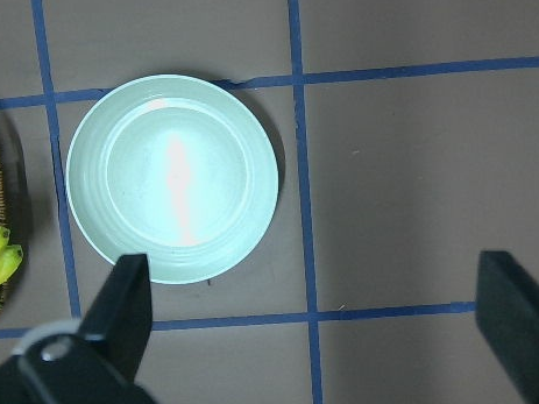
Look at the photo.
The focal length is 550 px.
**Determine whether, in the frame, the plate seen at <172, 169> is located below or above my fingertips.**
Above

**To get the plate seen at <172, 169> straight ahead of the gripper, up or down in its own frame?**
Down

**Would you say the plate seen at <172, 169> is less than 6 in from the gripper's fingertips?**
No

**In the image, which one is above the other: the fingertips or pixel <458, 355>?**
The fingertips

